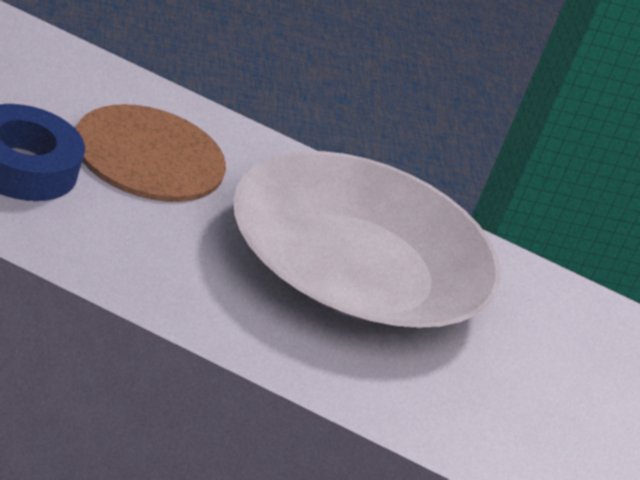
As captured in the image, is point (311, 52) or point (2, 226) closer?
point (2, 226)

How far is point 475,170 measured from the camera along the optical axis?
128.05 inches

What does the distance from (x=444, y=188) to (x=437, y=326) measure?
7.188 ft

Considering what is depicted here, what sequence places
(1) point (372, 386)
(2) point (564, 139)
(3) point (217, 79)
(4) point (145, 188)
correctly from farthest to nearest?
(3) point (217, 79) > (2) point (564, 139) > (4) point (145, 188) > (1) point (372, 386)

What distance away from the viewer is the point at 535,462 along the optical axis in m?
0.922

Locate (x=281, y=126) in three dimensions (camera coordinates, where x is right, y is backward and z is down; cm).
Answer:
(-6.7, -317.2, -19.7)

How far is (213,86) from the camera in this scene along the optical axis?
126.39 inches

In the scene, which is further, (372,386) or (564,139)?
(564,139)

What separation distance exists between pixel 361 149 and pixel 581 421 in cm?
224.6

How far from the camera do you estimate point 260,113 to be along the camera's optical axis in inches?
125.42

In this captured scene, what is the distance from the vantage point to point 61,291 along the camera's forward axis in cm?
92.1

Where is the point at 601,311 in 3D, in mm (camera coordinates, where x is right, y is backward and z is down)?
(162, -1051, 41)

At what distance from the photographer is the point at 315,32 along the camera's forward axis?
3.483 m

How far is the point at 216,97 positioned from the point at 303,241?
219.6 cm

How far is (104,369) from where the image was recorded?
93.5 centimetres

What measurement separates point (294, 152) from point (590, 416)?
247mm

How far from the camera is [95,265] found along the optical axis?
0.942m
